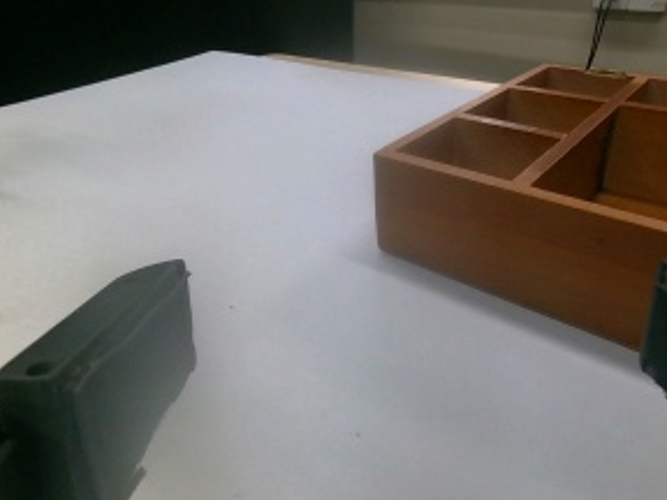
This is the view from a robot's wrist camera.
Say the depth of the surface at (x=91, y=429). (in millimeters)
Answer:
63
Estimate how far from the lens the surface at (x=631, y=406) is. (in millimeters)
Answer:
157
How far is the surface at (x=188, y=234) located from the surface at (x=556, y=336) in millimeters?
Answer:
191
Estimate the distance from the camera to the surface at (x=556, y=336). (in millimeters)
Answer:
186
Check which of the surface at (x=299, y=396) and the surface at (x=188, y=234) is farther from the camera.
Answer:
surface at (x=188, y=234)
From where this photo was taken, how far away is the surface at (x=466, y=130) in millimeters?
Answer:
250
what depth is the surface at (x=38, y=246) at
(in millimeters)
Answer:
284
how far the surface at (x=631, y=406) from the surface at (x=38, y=246)
(in millimeters)
Answer:
291
